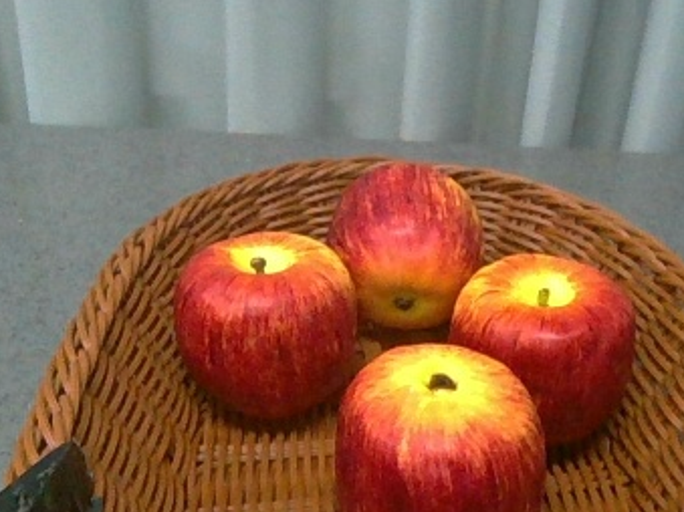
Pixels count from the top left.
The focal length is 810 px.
Depth of the spot at (666, 212) from the viewer?
Answer:
545 millimetres.
Tell me the distance from the viewpoint to the spot at (162, 204).
Answer:
529 millimetres.
Q: distance between the spot at (590, 466) and the spot at (487, 398)?
Answer:
85 millimetres.
checking depth order, the spot at (344, 198) or the spot at (590, 466) nearer the camera?
Answer:
The spot at (590, 466).
Which is nearer in depth, the spot at (487, 398) or the spot at (281, 291)?
Answer:
The spot at (487, 398).
Estimate the true distance between the spot at (344, 198) and the spot at (666, 212).
Answer:
284 millimetres.
